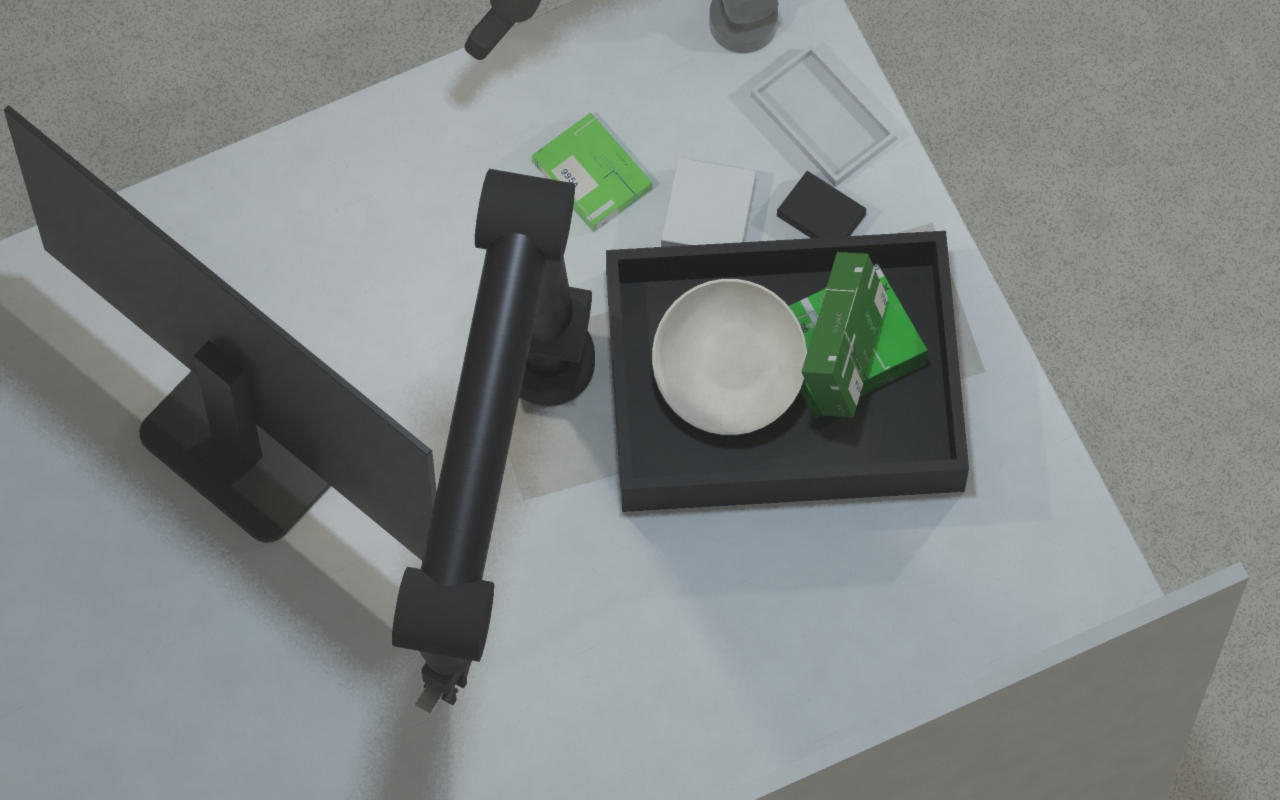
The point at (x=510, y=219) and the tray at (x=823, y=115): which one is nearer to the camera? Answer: The point at (x=510, y=219).
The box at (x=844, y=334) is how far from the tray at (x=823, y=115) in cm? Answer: About 39 cm.
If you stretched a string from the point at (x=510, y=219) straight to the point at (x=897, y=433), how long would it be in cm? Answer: About 77 cm.
